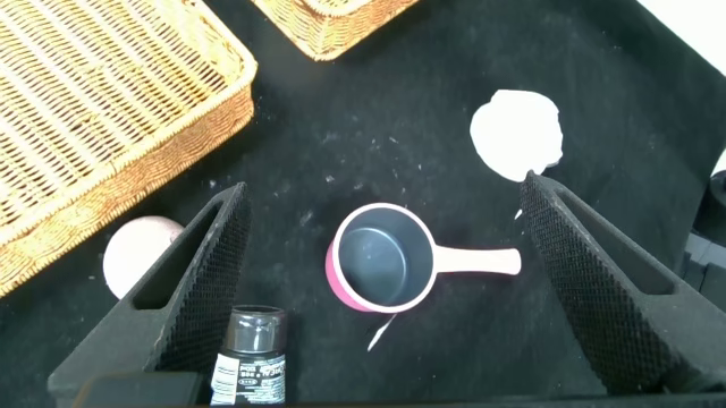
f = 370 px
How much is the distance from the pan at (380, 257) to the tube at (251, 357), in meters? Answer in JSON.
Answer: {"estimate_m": 0.144}
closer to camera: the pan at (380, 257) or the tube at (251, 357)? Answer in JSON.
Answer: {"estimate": "tube"}
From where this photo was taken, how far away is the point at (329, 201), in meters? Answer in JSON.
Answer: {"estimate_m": 0.353}
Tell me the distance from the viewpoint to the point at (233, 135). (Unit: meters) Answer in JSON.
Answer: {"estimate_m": 0.350}
